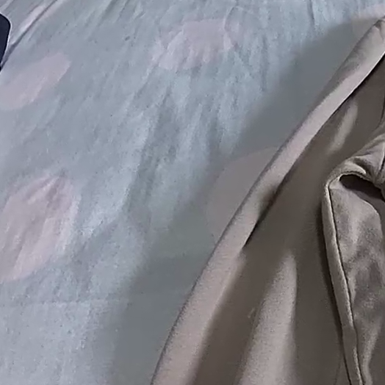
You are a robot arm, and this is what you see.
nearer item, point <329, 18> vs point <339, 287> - point <339, 287>
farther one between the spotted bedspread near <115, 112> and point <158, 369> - the spotted bedspread near <115, 112>
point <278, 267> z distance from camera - 17.6cm
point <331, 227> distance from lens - 16.9cm
